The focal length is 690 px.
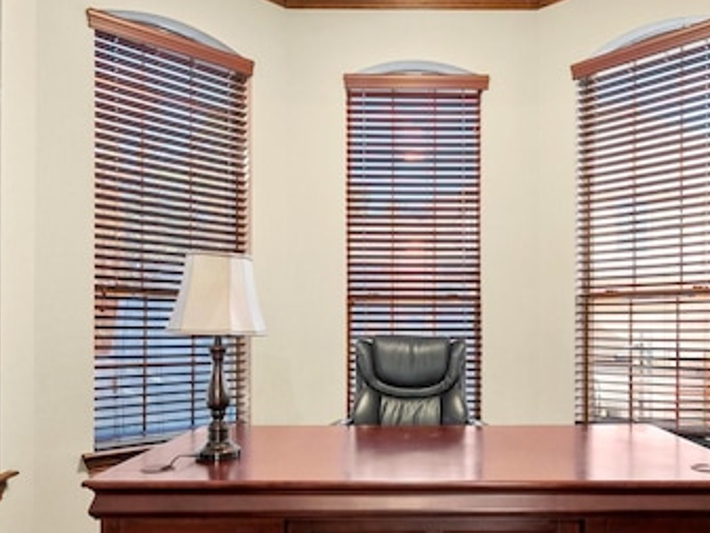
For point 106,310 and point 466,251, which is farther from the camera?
point 466,251

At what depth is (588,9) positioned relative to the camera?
3713 mm

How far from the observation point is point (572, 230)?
3.73 m

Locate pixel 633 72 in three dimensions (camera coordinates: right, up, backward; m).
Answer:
(1.46, 1.01, -3.52)

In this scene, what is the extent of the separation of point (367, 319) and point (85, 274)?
1512 mm

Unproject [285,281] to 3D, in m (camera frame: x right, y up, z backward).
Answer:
(-0.38, -0.09, -3.96)

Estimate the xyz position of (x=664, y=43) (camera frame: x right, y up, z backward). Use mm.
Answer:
(1546, 1108, -3339)

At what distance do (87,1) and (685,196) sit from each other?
9.73 feet

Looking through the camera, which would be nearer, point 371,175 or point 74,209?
point 74,209

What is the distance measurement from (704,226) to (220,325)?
239 centimetres

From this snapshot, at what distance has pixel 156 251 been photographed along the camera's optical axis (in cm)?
352

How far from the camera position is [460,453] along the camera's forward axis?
2.18 m

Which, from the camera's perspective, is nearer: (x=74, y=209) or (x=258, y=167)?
(x=74, y=209)

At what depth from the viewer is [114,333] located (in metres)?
3.33

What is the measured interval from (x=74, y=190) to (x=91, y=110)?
385 mm

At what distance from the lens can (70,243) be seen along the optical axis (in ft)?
10.5

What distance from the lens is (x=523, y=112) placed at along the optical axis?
3.93 metres

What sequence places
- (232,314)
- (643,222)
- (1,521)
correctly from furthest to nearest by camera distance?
(643,222)
(1,521)
(232,314)

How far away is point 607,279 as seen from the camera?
3.59 m

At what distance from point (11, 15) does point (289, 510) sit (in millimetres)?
2378

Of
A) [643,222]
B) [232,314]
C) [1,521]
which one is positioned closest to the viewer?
[232,314]

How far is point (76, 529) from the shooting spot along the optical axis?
10.3 feet

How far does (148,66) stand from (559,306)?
8.11 ft
